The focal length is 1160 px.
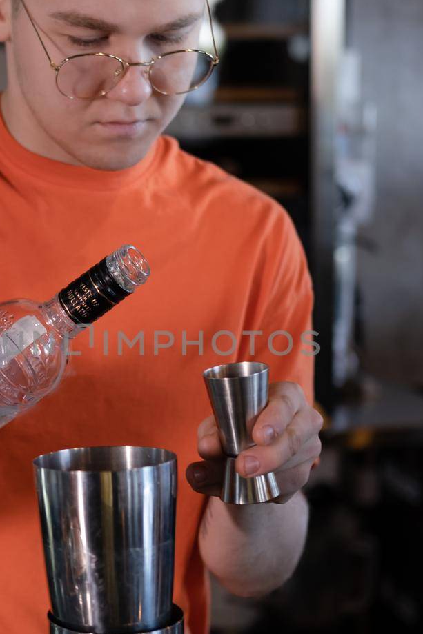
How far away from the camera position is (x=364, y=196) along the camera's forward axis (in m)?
3.26

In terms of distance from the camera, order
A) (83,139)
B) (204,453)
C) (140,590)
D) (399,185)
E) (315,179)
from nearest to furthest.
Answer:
(140,590)
(204,453)
(83,139)
(315,179)
(399,185)

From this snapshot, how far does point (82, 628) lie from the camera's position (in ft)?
2.60

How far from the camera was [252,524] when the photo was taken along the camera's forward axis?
3.94ft

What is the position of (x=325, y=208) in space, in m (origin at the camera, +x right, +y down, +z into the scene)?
(0.30, -0.29, 3.09)

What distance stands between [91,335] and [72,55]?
0.32 meters

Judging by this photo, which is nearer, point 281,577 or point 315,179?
point 281,577

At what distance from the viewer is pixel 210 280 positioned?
139 cm

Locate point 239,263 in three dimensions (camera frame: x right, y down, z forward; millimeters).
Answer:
(33, -65, 1406)

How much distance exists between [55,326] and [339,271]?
6.96ft

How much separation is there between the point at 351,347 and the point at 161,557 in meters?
2.65

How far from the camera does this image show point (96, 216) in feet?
4.42

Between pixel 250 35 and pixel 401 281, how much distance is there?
100 centimetres

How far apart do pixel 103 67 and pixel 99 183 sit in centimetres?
21

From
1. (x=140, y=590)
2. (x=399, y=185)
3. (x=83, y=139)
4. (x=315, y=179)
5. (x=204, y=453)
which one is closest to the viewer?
(x=140, y=590)

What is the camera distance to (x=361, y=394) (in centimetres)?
317

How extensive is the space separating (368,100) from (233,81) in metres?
0.54

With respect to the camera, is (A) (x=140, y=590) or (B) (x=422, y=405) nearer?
(A) (x=140, y=590)

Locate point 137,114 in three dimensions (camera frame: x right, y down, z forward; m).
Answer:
(-0.08, -0.21, 1.19)

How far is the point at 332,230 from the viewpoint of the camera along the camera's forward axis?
312cm

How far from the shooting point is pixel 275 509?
1230 millimetres

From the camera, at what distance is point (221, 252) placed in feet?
4.60

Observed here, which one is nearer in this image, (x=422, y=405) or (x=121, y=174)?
(x=121, y=174)
